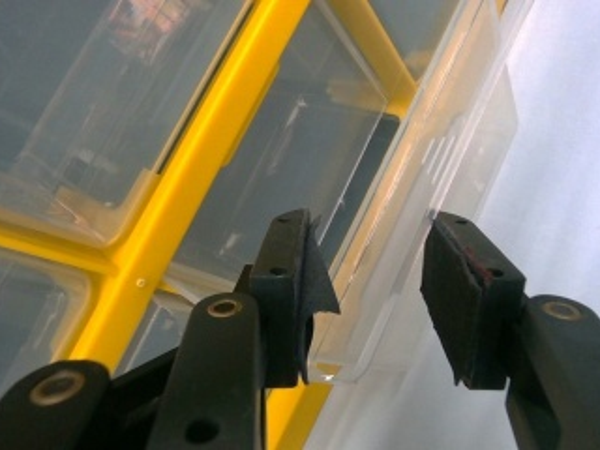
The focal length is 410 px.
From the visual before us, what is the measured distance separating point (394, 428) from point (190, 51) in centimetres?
16.4

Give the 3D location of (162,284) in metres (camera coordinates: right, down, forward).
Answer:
(-0.041, 0.018, 0.124)

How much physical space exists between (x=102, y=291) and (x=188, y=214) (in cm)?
3.1

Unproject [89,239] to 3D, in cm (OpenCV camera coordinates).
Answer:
(-5.6, 0.4, 11.1)

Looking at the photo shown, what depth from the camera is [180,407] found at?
0.051 metres

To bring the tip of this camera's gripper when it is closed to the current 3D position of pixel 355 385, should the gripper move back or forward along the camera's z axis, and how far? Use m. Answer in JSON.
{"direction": "forward", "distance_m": 0.076}

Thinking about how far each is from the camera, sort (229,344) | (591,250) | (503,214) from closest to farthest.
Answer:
(229,344)
(591,250)
(503,214)

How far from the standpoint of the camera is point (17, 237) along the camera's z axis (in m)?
0.098

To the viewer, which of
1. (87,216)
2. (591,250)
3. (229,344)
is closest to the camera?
(229,344)

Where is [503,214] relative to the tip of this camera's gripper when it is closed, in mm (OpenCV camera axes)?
(74, -12, 65)

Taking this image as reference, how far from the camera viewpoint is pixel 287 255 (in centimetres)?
8.4

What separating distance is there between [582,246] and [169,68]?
0.163m

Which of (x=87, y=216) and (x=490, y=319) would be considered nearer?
(x=490, y=319)

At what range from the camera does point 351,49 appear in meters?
0.161

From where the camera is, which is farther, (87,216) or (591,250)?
(591,250)

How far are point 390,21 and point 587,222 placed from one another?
11.6 centimetres

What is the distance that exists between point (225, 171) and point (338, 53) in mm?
65

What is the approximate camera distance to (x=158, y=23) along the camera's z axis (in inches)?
4.33

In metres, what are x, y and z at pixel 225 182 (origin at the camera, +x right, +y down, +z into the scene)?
(-0.025, -0.015, 0.144)

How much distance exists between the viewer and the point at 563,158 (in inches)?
6.71

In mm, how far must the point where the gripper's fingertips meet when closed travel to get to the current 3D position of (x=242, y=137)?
62

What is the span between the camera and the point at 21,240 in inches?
3.84

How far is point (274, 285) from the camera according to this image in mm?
76

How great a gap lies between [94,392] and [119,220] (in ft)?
0.221

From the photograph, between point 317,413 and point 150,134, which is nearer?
point 150,134

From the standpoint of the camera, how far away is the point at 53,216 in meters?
0.106

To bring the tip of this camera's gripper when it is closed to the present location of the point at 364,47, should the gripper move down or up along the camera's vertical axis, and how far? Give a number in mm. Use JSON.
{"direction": "up", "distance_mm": 79}
